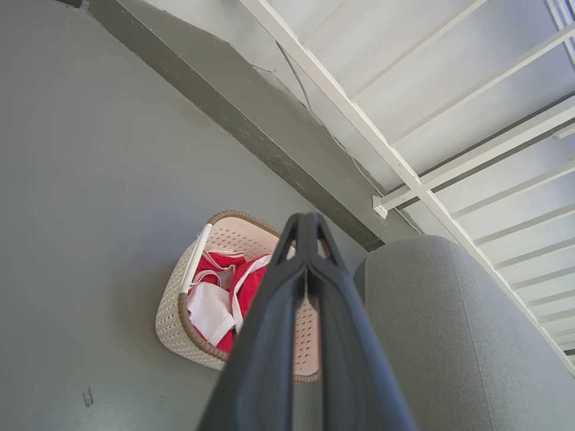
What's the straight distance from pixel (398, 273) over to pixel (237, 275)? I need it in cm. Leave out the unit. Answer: 38.8
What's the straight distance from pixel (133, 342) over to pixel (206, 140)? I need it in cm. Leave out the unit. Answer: 47.3
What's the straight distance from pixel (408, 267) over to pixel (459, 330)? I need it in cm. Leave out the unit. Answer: 17.4
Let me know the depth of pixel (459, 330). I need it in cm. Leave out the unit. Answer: 53.6
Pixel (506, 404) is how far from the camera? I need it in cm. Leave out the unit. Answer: 45.9
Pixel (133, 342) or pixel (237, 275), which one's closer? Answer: pixel (133, 342)
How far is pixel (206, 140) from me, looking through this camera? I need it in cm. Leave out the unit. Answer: 72.8
